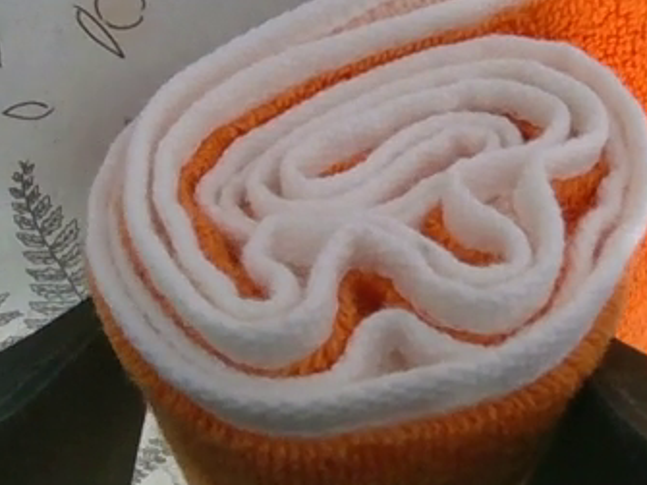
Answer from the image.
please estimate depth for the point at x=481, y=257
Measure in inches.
4.0 in
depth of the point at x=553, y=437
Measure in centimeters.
10.9 cm
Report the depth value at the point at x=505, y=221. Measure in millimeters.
101 mm
